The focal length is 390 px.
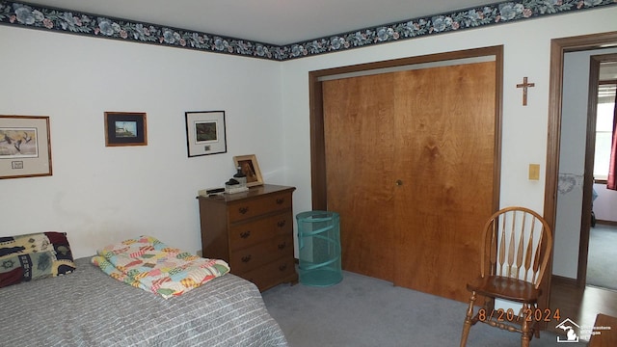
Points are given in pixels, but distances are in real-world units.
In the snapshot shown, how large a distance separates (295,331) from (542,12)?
279 centimetres

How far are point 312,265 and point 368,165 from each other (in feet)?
3.59

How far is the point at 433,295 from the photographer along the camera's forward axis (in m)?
3.41

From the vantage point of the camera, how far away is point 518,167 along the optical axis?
2.83 metres

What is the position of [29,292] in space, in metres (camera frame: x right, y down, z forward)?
(-1.47, 0.63, 2.06)

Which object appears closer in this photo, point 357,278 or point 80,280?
point 80,280

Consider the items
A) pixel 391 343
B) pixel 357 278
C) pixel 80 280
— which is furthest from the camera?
pixel 357 278

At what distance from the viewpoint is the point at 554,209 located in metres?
2.72

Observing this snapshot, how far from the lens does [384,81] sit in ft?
11.7

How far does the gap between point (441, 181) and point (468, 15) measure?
4.25ft

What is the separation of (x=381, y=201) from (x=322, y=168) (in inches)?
29.3

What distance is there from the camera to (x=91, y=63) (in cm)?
273

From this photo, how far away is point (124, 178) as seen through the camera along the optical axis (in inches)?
116

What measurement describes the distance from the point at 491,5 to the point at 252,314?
262 centimetres

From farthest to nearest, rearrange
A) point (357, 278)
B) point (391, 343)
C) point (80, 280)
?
point (357, 278), point (391, 343), point (80, 280)

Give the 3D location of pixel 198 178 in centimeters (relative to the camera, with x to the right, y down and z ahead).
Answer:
(-97, 5, 345)

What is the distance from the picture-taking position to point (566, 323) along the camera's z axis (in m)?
2.88

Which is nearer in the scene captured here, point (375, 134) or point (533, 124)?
point (533, 124)

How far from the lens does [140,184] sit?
10.00ft

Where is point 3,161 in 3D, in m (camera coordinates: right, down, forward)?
(-1.87, -0.07, 2.41)

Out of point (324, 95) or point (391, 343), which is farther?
point (324, 95)

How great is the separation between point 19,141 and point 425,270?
10.5 feet

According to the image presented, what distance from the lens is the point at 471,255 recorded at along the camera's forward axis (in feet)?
10.5
